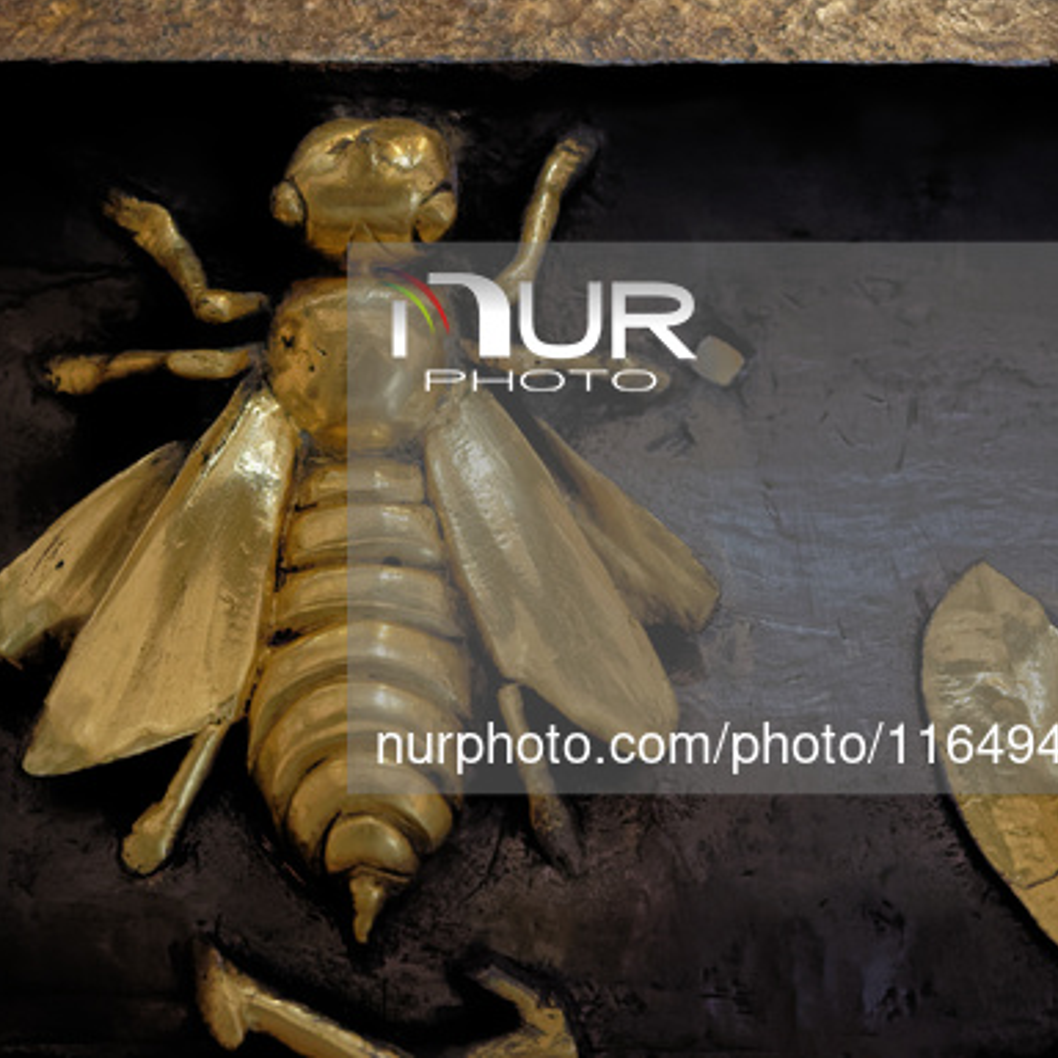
What distance separates the golden bee sculpture near column 345, row 549 from the camera? Use cm. Reply in plain English.
That's 32.2 cm.
What's the depth to the spot at pixel column 130, row 759? Use cm. Reply in plain English.
Somewhere near 32.2 cm.
Is the spot at pixel column 836, row 420 less than 56 cm away from where the picture was taken? Write 1 for yes and 0 for no.
1
Give me the range from the camera to the spot at pixel column 629, row 114. Use cm. Reply in plain English.
It's 33.3 cm away.
From where this photo was taken, how far away is the spot at pixel column 794, row 593? Use cm. Reply in plain English.
Roughly 33.2 cm from the viewpoint.
Tell me the distance between the spot at pixel column 794, row 593 and the golden bee sculpture near column 345, row 549. Use cm. Reply in plain English.
My estimate is 6.7 cm.
